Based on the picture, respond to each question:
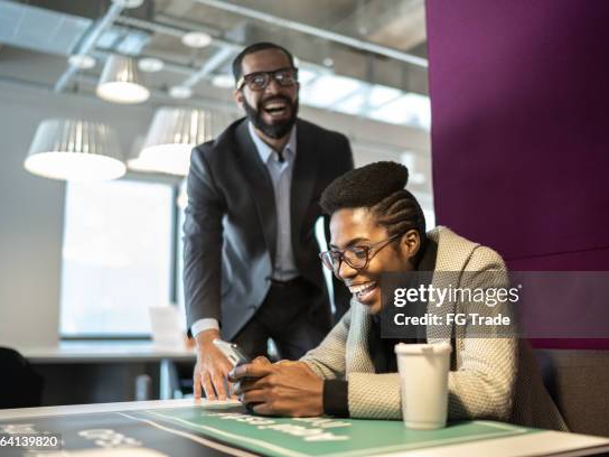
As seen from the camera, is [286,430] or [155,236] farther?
[155,236]

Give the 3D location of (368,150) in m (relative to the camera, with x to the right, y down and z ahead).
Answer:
(0.82, -1.00, 8.97)

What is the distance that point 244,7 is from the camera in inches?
208

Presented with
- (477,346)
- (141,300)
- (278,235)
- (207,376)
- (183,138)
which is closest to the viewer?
(477,346)

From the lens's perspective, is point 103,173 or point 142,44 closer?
point 103,173

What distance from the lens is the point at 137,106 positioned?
293 inches

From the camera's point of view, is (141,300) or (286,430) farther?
(141,300)

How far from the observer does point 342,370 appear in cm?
160

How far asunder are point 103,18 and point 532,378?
4.73m

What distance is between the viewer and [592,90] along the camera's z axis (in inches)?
66.4

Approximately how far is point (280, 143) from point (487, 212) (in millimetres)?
684

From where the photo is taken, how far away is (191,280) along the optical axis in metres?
2.08

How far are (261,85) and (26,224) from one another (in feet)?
17.4

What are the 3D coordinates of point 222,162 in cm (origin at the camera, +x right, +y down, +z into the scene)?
(-26, -20, 220)

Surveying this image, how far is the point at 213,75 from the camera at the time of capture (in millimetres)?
6828

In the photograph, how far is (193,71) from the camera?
661 cm

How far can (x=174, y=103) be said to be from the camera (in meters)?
7.69

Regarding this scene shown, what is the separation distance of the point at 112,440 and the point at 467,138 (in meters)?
1.46

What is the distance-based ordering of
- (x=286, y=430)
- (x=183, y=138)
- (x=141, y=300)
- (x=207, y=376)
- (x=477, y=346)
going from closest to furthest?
(x=286, y=430) → (x=477, y=346) → (x=207, y=376) → (x=183, y=138) → (x=141, y=300)

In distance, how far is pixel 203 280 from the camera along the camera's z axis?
207cm

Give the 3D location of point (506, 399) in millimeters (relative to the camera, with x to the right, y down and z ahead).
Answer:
(333, 281, 1152)

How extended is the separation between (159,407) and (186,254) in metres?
0.81

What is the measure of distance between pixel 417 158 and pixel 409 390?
8479mm
